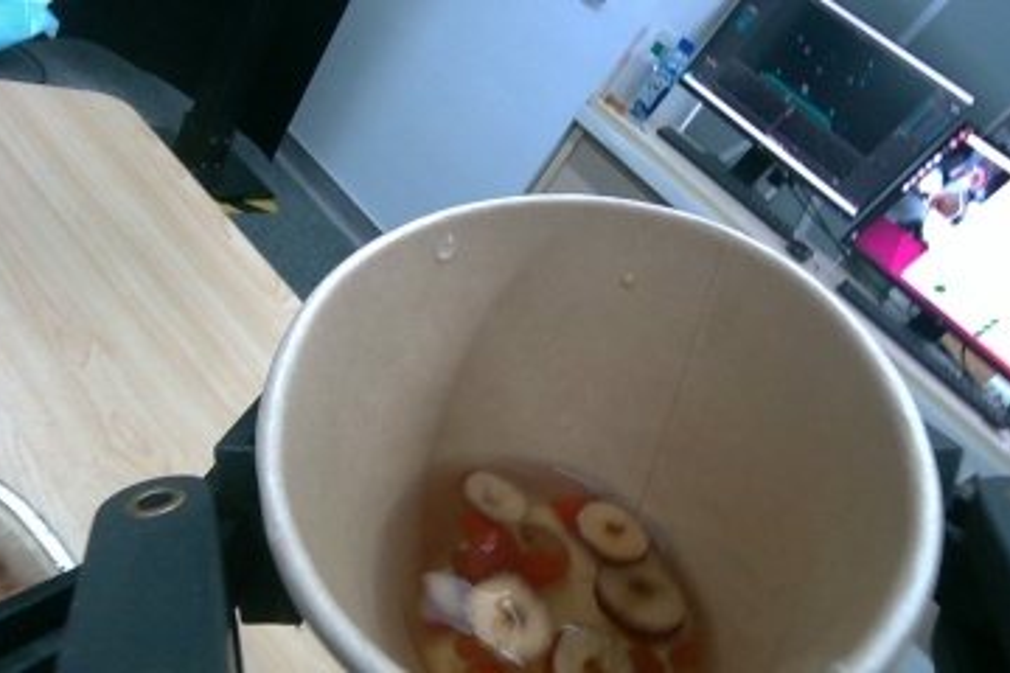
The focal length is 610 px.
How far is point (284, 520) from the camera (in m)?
0.061
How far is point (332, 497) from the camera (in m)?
0.081
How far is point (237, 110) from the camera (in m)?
1.552
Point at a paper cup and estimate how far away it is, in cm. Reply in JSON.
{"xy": [573, 332], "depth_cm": 12.0}
